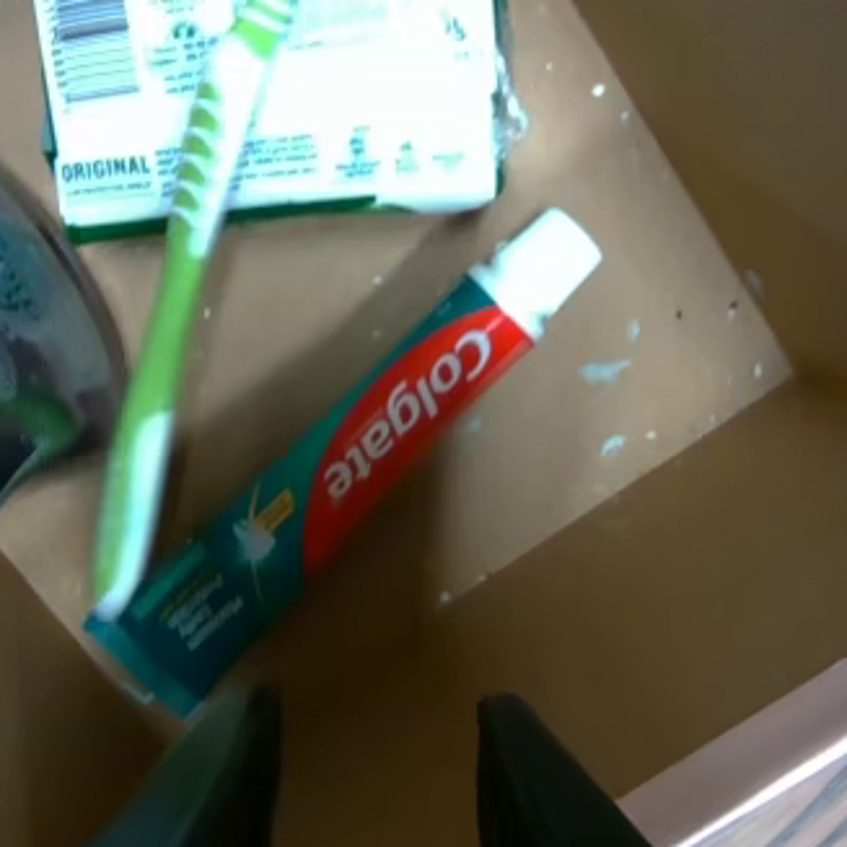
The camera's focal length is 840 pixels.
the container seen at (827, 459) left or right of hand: right
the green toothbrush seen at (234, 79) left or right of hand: left
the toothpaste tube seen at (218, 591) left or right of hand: left
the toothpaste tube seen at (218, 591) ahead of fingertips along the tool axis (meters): 0.085
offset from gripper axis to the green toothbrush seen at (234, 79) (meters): left: 0.025 / up: 0.062
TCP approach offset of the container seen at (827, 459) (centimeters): 7.2
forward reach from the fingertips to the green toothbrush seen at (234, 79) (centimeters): 9.7
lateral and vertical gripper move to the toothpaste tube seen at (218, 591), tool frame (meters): left: 0.034 / down: 0.046
